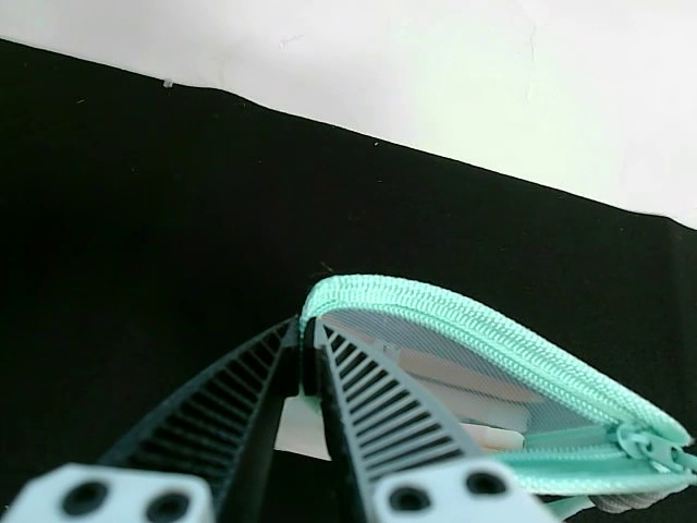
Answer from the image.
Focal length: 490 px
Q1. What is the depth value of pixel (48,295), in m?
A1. 0.249 m

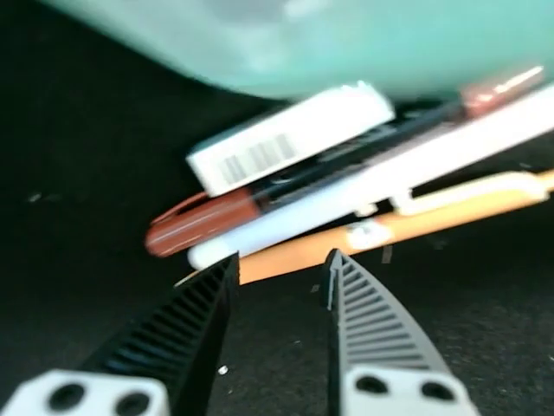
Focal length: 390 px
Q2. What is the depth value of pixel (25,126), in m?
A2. 0.143 m

